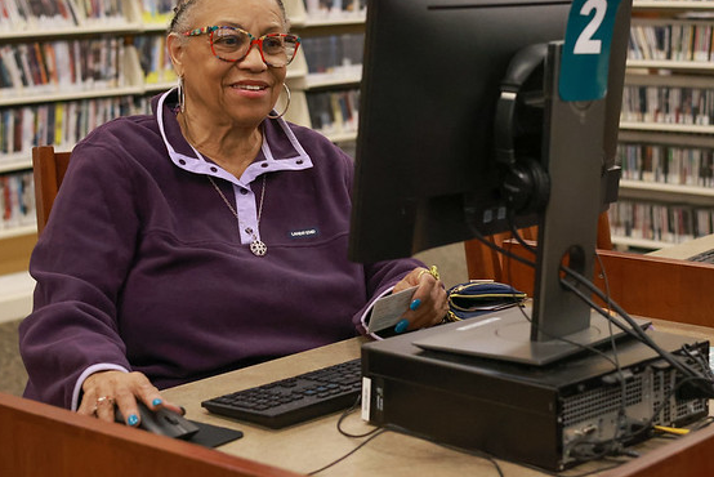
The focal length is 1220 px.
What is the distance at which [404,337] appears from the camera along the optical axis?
5.10 feet

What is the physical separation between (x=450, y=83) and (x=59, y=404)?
0.69 meters

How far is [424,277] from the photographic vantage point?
1.95 metres

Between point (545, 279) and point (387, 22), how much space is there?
14.0 inches

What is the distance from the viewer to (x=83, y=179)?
1.87 m

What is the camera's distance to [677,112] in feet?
19.7

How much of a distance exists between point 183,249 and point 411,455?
2.09 feet

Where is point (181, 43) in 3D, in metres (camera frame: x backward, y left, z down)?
(-2.06, 0.30, -0.33)

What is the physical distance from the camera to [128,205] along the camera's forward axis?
6.19 feet

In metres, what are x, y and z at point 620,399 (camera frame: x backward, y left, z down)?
(-1.43, -0.31, 0.19)

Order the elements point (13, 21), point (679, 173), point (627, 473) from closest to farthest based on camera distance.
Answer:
point (627, 473), point (13, 21), point (679, 173)

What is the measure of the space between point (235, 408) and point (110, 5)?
4.14m

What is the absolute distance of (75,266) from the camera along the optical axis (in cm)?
181

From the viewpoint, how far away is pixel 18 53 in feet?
16.7

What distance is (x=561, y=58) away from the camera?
139 centimetres

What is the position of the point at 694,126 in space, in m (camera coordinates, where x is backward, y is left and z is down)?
(-5.94, -1.63, -0.54)

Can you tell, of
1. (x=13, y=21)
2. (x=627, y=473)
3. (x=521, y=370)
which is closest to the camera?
(x=627, y=473)

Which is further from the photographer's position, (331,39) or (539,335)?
(331,39)

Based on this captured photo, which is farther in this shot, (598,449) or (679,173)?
(679,173)

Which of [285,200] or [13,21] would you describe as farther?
[13,21]

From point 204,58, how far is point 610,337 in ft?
2.84

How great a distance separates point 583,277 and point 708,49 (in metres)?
4.70

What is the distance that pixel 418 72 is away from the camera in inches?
54.5
